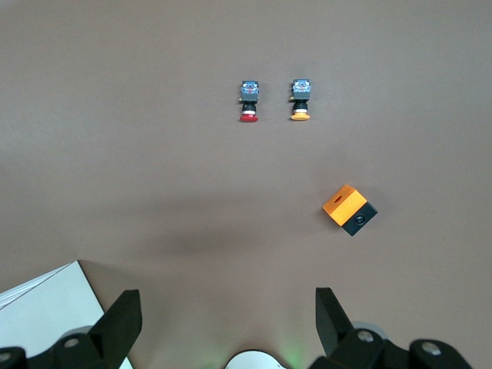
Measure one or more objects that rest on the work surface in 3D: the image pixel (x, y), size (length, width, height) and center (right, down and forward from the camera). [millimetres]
1. yellow push button switch: [347, 201]; [70, 38, 76]; [201, 39, 619] mm
2. orange and black block: [347, 207]; [75, 71, 76]; [210, 48, 620] mm

